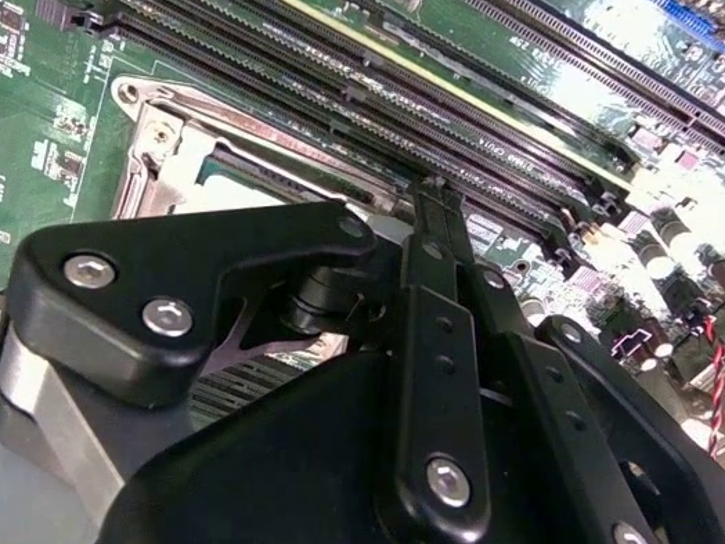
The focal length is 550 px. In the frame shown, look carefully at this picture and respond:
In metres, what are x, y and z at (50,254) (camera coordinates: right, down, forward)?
(-0.041, -0.002, 0.074)

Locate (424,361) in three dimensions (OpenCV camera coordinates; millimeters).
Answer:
(9, 13, 81)

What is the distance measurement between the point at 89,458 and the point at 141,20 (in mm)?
111

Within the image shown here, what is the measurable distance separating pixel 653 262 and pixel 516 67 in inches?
2.86

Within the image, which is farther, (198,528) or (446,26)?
(446,26)

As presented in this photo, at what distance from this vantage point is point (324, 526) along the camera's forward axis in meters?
0.061

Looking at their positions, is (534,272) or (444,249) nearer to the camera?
(444,249)

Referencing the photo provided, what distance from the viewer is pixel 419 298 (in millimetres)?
96

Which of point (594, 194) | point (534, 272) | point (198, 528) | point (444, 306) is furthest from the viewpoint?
point (534, 272)

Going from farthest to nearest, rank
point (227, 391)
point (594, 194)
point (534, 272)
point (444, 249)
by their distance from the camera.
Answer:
point (227, 391) → point (534, 272) → point (594, 194) → point (444, 249)

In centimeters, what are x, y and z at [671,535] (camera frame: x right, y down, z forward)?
(5.0, 4.2, 8.7)

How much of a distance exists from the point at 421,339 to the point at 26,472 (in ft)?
0.545

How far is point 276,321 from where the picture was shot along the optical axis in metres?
0.110

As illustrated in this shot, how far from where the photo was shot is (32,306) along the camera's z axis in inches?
2.77

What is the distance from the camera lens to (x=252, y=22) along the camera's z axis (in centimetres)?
13.6

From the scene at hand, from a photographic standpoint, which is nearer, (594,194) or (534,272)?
(594,194)

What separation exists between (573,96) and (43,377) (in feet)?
0.440

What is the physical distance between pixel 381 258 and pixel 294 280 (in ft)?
0.068

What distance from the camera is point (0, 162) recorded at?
166 mm

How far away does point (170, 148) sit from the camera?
15.3 cm

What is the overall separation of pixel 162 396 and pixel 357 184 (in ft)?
0.326

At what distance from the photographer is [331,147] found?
153mm

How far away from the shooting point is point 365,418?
0.251ft
